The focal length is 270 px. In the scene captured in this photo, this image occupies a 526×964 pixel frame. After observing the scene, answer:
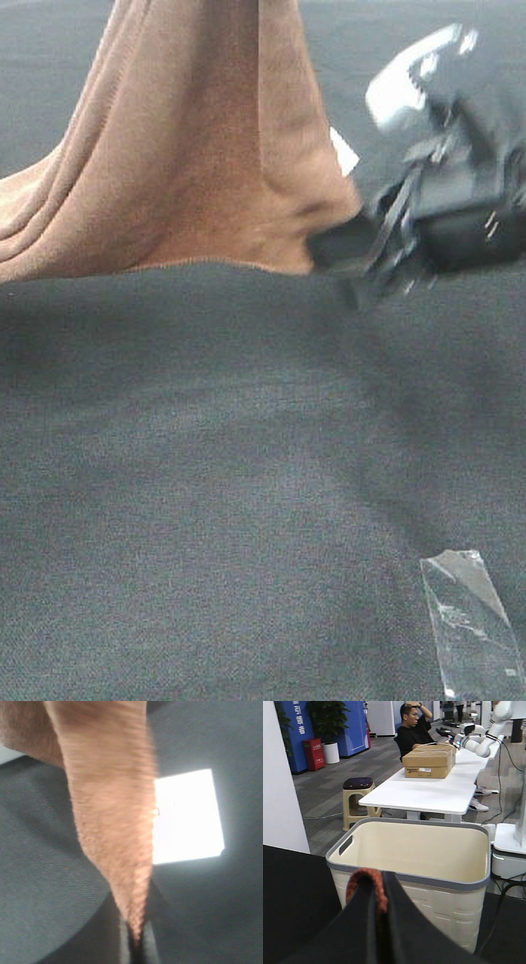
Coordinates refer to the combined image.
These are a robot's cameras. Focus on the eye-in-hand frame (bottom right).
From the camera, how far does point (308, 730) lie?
5.702 metres

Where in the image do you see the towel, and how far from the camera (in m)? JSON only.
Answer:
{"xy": [363, 881], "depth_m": 0.105}

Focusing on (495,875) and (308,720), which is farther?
(308,720)

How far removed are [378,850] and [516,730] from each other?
20.344ft

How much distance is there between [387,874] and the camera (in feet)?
0.372

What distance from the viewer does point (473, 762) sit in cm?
211.1

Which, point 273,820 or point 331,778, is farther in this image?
point 331,778

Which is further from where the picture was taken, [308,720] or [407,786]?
[308,720]

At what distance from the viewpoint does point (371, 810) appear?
2930 mm

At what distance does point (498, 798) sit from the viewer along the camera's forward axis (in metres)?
3.442

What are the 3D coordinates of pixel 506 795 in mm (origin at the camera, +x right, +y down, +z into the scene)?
(1416, -470, 3510)

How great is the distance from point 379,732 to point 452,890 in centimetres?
830.0

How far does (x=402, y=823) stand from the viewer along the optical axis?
2.555ft

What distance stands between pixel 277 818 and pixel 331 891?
680 millimetres

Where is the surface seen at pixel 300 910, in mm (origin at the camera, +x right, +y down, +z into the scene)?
(-269, 223, 772)

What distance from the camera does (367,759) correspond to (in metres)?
6.171

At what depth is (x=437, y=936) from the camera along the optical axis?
0.239ft

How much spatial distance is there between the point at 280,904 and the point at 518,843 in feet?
5.490
